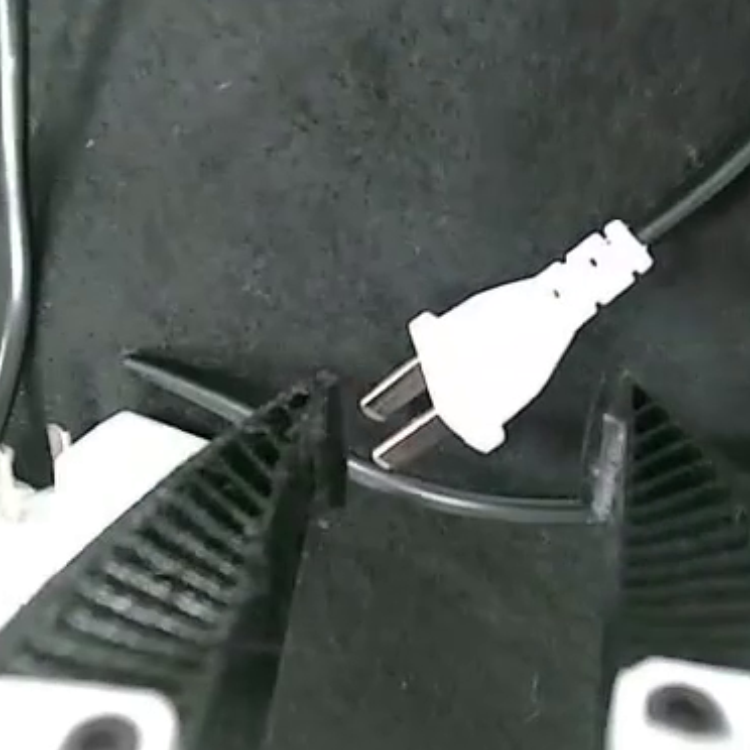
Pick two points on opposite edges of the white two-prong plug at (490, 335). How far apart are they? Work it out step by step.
Actual size ≈ 1.9 cm
Edges: (456, 307), (547, 383)
Apparent size = √((547 - 456)² + (383 - 307)²) = 119 px
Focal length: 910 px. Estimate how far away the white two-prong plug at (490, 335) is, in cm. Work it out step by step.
Depth = focal length × actual size / apparent size = 910 × 1.9 / 119 = 14.5 cm
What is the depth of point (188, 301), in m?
0.175
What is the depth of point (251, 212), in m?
0.166
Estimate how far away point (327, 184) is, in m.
0.160
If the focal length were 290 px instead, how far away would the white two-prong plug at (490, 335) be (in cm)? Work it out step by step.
Depth = focal length × actual size / apparent size = 290 × 1.9 / 119 = 4.6 cm
